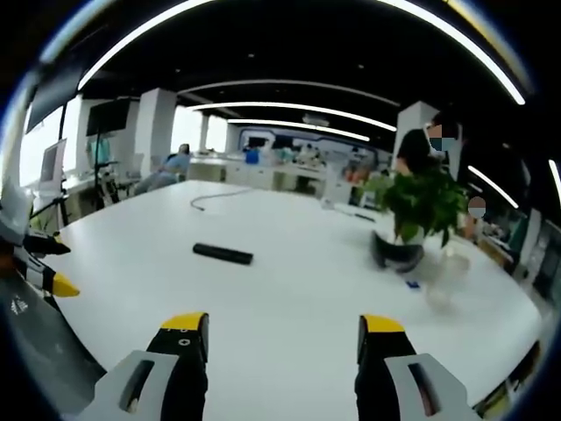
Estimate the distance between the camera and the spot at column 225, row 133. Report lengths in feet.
Approximately 16.3 feet.
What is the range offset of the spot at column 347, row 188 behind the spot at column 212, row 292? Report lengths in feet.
Estimated 7.4 feet.
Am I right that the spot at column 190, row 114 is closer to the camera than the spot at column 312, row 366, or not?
no
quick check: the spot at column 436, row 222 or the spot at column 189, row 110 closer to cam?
The spot at column 436, row 222 is closer.
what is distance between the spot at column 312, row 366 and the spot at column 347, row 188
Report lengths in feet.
That's roughly 8.7 feet.
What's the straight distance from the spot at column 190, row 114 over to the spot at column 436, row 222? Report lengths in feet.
It's about 18.2 feet.
